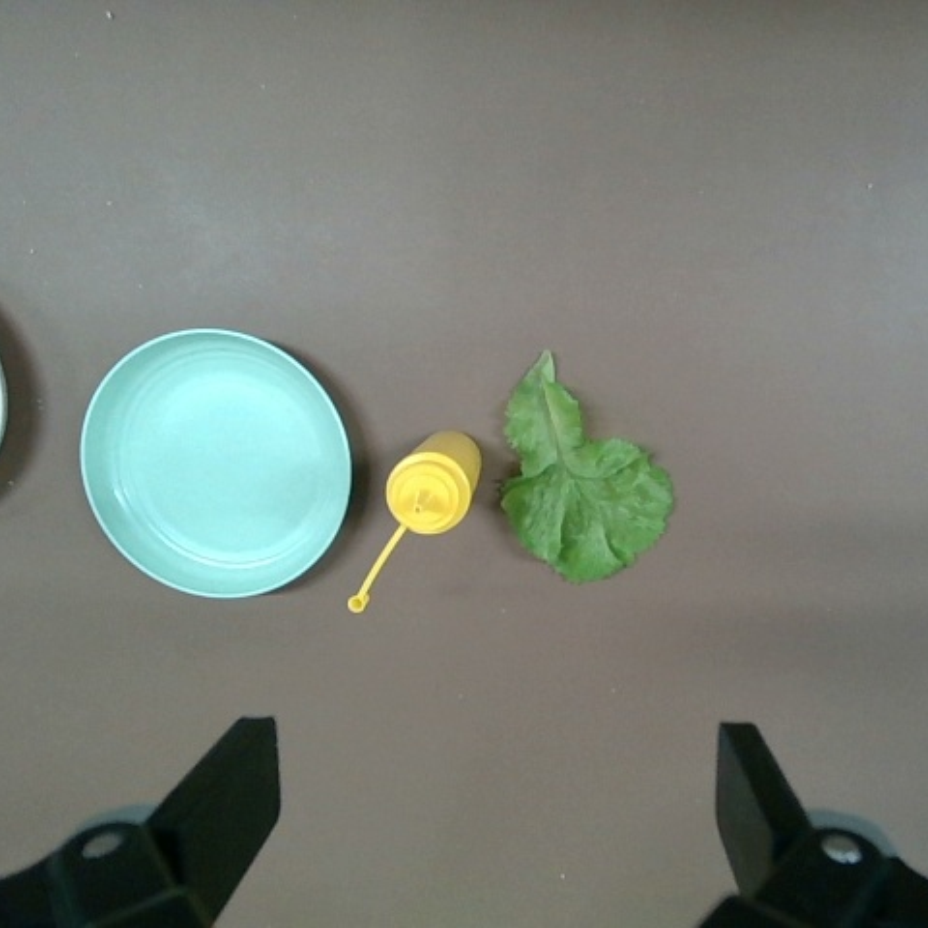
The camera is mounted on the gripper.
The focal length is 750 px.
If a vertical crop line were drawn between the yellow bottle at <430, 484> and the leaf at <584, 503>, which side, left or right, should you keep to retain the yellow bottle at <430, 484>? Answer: Left
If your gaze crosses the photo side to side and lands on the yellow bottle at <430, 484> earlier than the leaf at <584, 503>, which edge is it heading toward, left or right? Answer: Right
